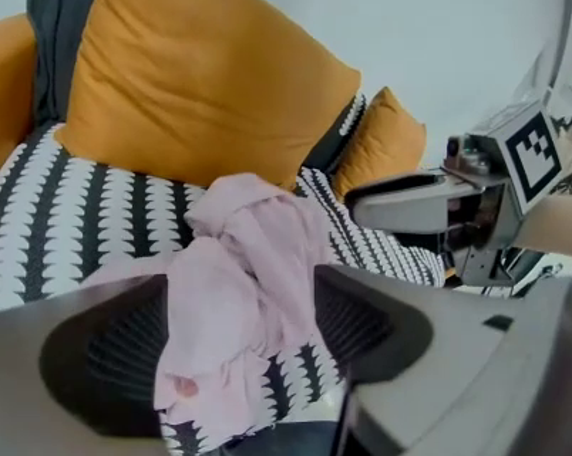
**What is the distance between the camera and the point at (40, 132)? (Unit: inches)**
I'd estimate 7.8 inches.

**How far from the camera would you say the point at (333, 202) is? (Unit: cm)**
Looks like 64.4 centimeters.

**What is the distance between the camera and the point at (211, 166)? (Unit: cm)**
Somewhere near 35.9 centimeters.

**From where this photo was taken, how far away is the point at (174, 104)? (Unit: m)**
It's about 0.252 meters away.

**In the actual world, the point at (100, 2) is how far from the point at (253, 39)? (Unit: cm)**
They're about 24.0 centimeters apart.

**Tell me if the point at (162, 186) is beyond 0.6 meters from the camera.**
No

